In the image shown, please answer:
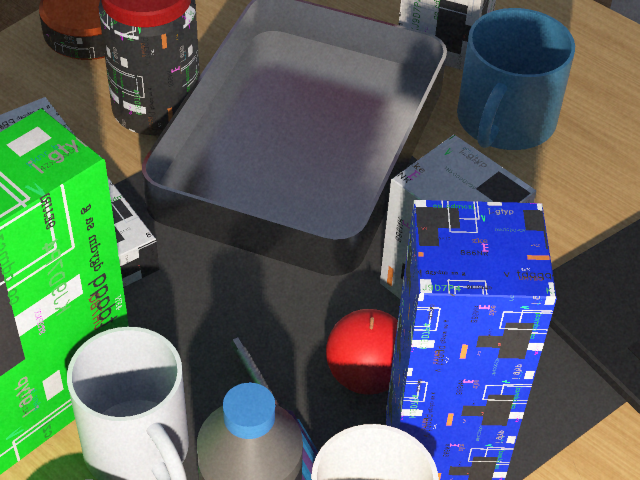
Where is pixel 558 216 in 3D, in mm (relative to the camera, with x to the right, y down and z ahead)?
(194, -19, 992)

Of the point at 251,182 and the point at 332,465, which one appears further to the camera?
the point at 251,182

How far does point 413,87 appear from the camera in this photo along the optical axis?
108.2 cm

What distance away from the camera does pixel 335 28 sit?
3.611 feet

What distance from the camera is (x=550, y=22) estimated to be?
1.030 meters

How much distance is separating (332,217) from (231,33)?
0.202 metres

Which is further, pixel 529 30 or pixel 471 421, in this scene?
pixel 529 30

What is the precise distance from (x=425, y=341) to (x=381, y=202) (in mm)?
288

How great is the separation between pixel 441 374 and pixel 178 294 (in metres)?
0.285

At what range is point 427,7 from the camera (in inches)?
42.12

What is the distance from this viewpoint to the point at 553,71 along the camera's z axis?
984mm

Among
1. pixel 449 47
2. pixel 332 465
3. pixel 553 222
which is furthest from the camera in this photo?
pixel 449 47

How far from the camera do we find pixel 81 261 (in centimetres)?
75.0

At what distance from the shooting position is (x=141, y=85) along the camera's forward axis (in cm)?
98.8

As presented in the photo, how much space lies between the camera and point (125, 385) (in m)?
0.841

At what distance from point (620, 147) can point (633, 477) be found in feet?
1.064

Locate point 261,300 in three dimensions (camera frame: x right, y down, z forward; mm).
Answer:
(-44, 46, 924)
